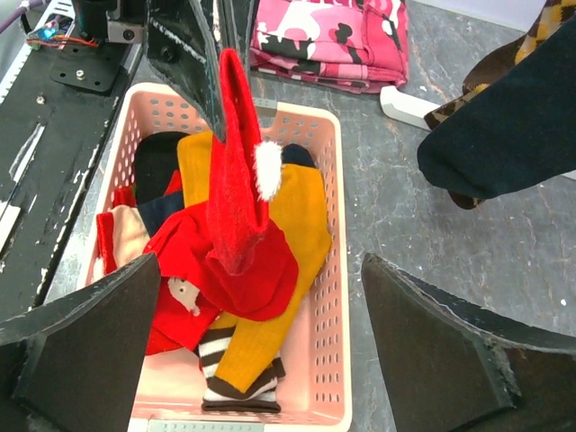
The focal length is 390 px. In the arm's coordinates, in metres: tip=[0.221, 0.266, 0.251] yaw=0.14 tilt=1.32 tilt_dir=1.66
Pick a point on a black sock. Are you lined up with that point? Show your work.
Black sock: pixel (556, 119)
Where the gripper would land, going straight down: (216, 336)
Error right in the image ≈ 0.177 m
Error up in the image ≈ 0.099 m
Image right, in the arm's axes = (cos(yaw), sin(yaw)) = (cos(0.14), sin(0.14)) = (0.990, 0.140)
Image up, in the arm's axes = (-sin(yaw), cos(yaw)) = (-0.140, 0.990)
Move = error right × image right + error up × image up = 0.177 × (0.990, 0.140) + 0.099 × (-0.140, 0.990) = (0.161, 0.123) m
Target = tip + move = (0.221, 0.266) + (0.161, 0.123) = (0.382, 0.389) m
Length of the move = √(0.161² + 0.123²) = 0.203 m
Lined up (within 0.02 m)? 0.203 ≥ 0.02, so no
